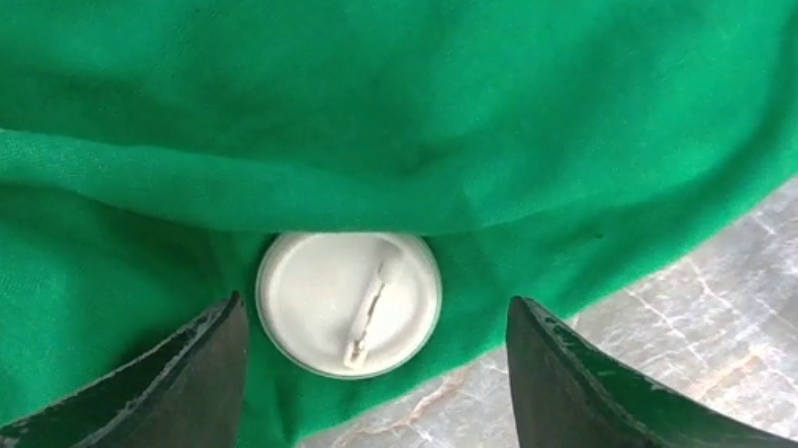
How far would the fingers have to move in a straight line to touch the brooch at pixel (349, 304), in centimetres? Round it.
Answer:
1cm
